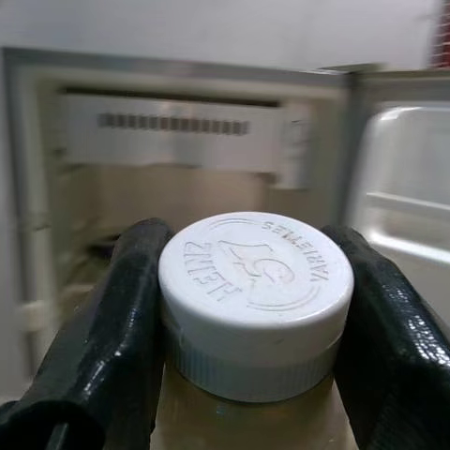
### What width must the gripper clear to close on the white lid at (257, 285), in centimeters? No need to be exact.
About 3 cm.

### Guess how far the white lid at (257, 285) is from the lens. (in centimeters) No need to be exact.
About 7 cm.

